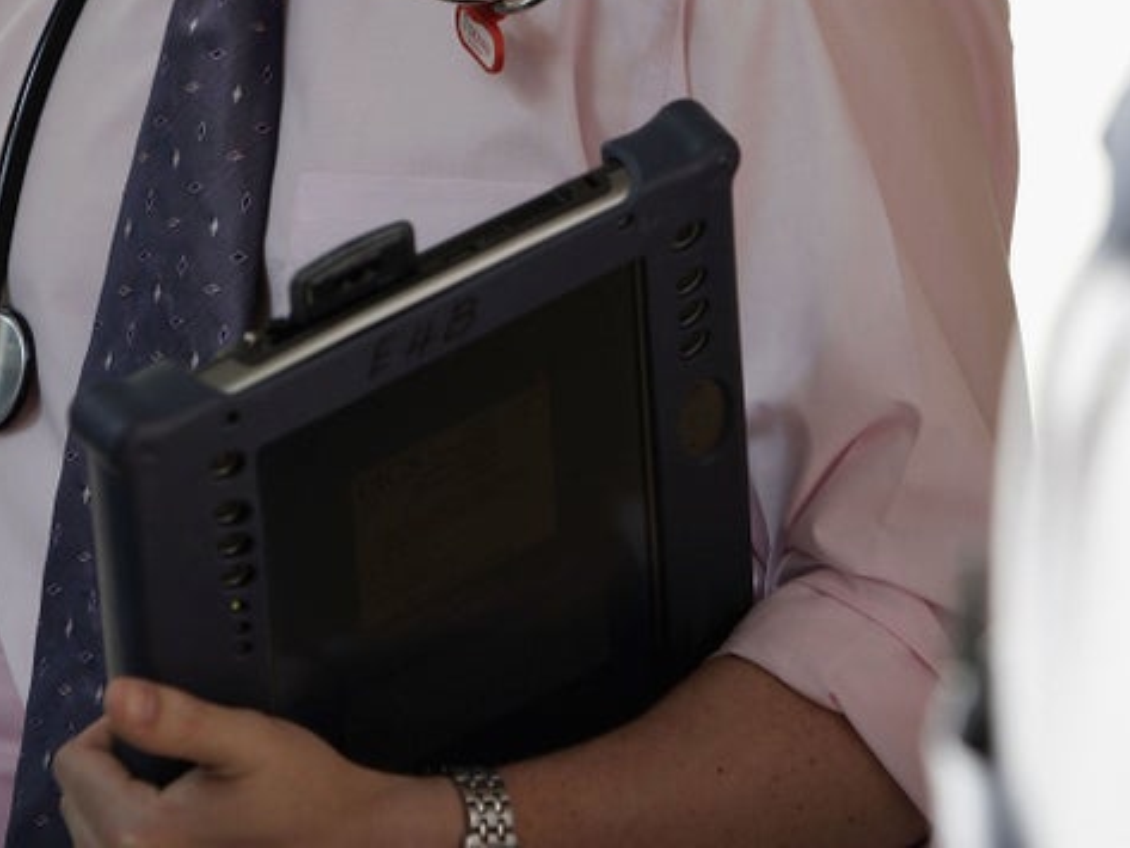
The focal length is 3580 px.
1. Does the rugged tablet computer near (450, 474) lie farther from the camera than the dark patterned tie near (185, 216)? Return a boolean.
false
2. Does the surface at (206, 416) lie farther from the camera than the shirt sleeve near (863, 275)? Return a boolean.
false
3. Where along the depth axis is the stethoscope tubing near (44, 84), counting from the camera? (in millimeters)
Estimated at 1474 millimeters.
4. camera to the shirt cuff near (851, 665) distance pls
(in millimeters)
The camera is 1283 millimeters from the shirt cuff near (851, 665).
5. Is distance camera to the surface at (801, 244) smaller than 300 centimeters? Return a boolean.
true
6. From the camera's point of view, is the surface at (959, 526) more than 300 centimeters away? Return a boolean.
false
